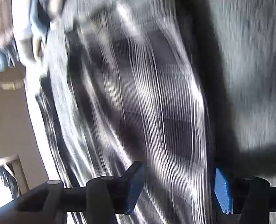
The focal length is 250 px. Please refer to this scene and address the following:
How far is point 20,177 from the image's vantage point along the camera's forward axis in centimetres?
165.7

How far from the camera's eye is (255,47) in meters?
0.096

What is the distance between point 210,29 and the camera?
11.4cm

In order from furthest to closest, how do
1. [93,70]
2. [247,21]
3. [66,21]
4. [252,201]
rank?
[66,21], [93,70], [247,21], [252,201]

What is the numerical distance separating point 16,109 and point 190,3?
1.749 metres

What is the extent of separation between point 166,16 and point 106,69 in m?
0.095

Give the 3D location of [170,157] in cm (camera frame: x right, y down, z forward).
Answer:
(2.1, 3.0, 15.7)

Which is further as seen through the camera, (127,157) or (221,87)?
(127,157)

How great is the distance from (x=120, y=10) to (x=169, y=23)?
0.199 ft

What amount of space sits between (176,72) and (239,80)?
36 mm

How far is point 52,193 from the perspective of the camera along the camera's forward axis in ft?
0.273

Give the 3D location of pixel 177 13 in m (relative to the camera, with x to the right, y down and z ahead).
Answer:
(0.019, -0.051, 0.119)

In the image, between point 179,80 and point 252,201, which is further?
point 179,80

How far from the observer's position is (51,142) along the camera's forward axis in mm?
620

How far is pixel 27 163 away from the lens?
63.25 inches

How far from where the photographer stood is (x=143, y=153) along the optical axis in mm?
187

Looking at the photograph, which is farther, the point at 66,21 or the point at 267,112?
the point at 66,21

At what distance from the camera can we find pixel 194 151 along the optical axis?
0.133 meters

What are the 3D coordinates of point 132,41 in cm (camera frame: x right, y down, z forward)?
(-0.5, -4.7, 16.2)

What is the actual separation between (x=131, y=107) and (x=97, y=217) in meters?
0.123

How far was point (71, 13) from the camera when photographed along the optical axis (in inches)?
11.20

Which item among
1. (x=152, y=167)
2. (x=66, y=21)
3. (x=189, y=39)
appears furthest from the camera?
(x=66, y=21)

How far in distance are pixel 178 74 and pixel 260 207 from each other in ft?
0.276
